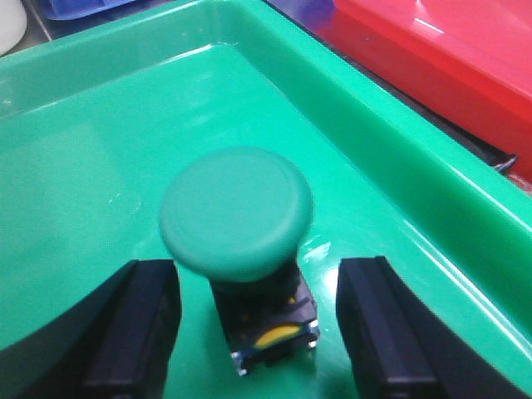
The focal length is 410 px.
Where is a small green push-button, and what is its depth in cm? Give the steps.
Pixel: (237, 209)
Opposite edges: (170, 184), (299, 241)
Size in pixels = sqrt((299 - 170)**2 + (241 - 184)**2) = 141 px
Real size ~ 3.7 cm
Depth = focal length * real size / size in pixels = 410 * 3.7 / 141 = 10.8 cm
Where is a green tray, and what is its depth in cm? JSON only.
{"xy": [110, 107], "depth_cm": 26.2}
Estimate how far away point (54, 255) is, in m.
0.191
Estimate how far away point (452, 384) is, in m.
0.068
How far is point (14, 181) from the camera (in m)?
0.227
